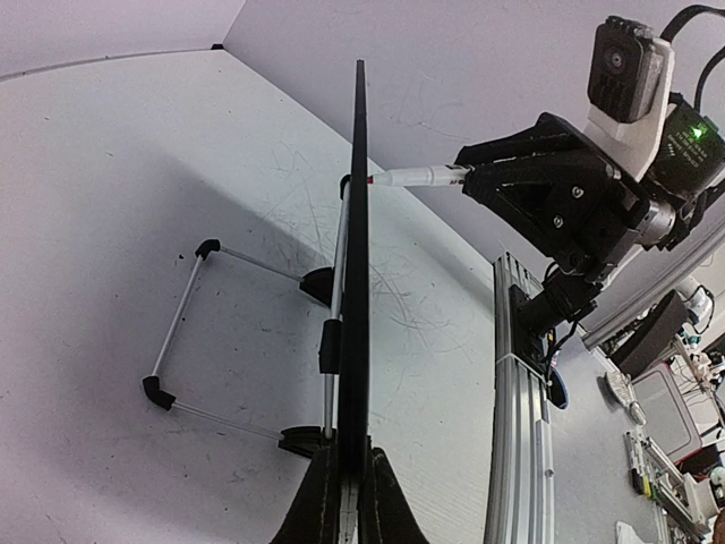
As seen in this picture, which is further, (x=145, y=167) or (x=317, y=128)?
(x=317, y=128)

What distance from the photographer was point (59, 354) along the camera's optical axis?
197mm

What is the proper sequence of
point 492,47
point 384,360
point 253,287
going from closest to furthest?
point 253,287 → point 384,360 → point 492,47

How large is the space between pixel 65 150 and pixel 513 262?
769 mm

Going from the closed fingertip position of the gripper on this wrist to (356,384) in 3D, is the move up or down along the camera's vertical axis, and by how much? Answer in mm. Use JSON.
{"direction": "up", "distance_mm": 27}

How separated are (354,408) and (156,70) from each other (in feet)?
1.96

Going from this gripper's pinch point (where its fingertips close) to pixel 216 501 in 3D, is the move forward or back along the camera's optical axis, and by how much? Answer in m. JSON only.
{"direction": "forward", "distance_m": 0.108}

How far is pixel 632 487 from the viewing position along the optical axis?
50.4 centimetres

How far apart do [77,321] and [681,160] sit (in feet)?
1.38

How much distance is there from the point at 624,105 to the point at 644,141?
2.7 cm

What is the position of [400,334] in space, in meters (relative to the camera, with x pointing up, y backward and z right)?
(-0.077, -0.421, 0.053)

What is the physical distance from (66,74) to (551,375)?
0.82 metres

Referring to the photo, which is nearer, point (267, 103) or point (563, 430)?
point (563, 430)

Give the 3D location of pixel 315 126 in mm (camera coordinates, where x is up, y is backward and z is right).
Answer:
(251, -669, -68)

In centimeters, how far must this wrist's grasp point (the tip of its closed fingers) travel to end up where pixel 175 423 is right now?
18.0

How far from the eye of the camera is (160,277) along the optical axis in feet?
0.94

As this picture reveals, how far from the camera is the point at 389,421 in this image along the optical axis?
32.9 centimetres

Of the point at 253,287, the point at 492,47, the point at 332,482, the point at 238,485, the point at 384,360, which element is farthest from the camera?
the point at 492,47

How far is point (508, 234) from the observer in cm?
72.6

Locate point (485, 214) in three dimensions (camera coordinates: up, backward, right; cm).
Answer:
(9.8, -72.3, 26.0)

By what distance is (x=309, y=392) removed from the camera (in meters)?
0.30

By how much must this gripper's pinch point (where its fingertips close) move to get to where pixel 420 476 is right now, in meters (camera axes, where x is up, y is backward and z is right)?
(-0.136, -0.210, 0.060)

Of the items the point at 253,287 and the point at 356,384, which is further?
the point at 253,287

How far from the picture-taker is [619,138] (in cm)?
17.2

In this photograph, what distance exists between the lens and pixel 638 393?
1.27m

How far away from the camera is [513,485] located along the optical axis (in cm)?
34.2

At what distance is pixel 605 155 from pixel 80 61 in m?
0.64
